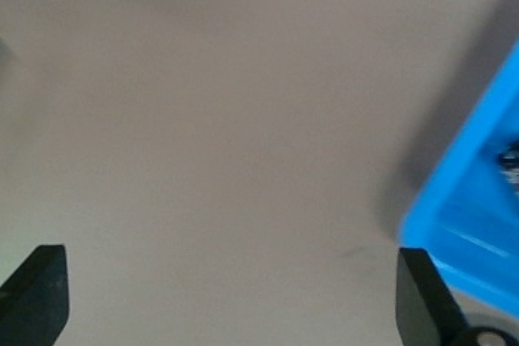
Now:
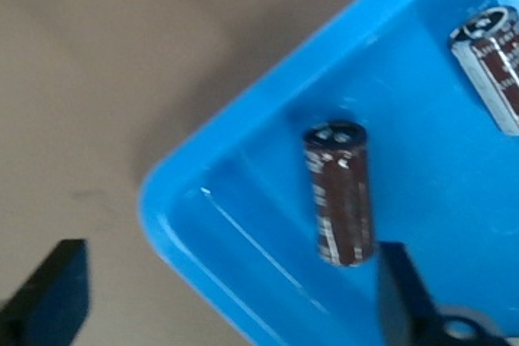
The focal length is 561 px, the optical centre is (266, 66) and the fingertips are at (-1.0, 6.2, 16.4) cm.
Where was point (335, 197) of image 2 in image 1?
out of view
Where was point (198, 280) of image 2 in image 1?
[460, 283]
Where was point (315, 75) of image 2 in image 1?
[491, 120]
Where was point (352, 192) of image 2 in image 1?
out of view
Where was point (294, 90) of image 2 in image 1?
[481, 134]
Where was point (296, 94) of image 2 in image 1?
[482, 136]
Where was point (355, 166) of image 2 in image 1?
out of view
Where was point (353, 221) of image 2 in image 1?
out of view
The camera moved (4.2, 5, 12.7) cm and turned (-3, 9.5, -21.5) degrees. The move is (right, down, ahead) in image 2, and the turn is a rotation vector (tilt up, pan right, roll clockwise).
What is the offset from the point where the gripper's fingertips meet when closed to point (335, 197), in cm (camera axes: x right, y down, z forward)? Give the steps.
Same point in image 1: out of view, so can't triangulate
Estimated depth ≈ 24.5 cm
Right of the camera = (x − centre x) × depth ÷ focal length = (335 − 266) × 24.5 ÷ 561 = 3.0 cm
Down from the camera = (y − centre y) × depth ÷ focal length = (197 − 66) × 24.5 ÷ 561 = 5.7 cm
From the fingertips = (right, down, depth) − fingertips = (3.0, 5.7, 24.5) − (-1.0, 6.2, 16.4) = (4.0, -0.5, 8.1) cm
Between the fingers? no
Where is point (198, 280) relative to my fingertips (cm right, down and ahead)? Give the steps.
Same point in image 1: (460, 283)
Lens distortion: small
Corrected for the turn = (460, 283) rotated by (3, -9.5, 21.5) degrees = (278, 281)
Shift in x = 278 − 198 = 80 px
Pixels from centre = 278 − 266 = 12 px
Depth = (focal length × move right − pixels from centre × move ahead) ÷ shift = (561 × 4.2 − 12 × 12.7) ÷ 80 = (2356.2 − 152.4) ÷ 80 = 2203.8 ÷ 80 = 27.5 cm
Right of the camera = (x − centre x) × depth ÷ focal length = (198 − 266) × 27.5 ÷ 561 = -3.3 cm
Down from the camera = (y − centre y) × depth ÷ focal length = (280 − 66) × 27.5 ÷ 561 = 10.5 cm
From the fingertips = (right, down, depth) − fingertips = (-3.3, 10.5, 27.5) − (-1.0, 6.2, 16.4) = (-2.3, 4.3, 11.1) cm
Between the fingers? no
